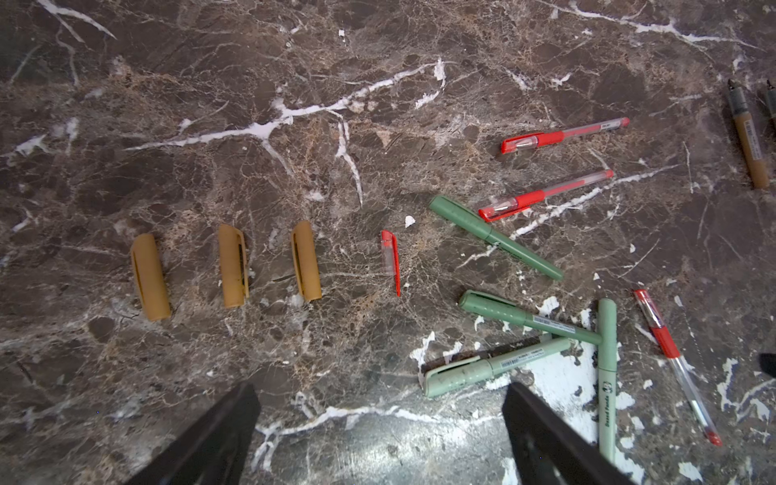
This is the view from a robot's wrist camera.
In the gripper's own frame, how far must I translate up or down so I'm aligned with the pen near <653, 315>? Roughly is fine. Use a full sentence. The up/down move of the end effector in its own frame that lines it up with the pen near <653, 315> is 84 mm down.
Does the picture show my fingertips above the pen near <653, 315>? No.
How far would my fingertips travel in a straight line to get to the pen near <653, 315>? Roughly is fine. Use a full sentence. The separation between the fingertips and the pen near <653, 315> measures 306 mm.
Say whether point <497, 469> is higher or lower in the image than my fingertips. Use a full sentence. In the image, point <497, 469> appears lower than the fingertips.
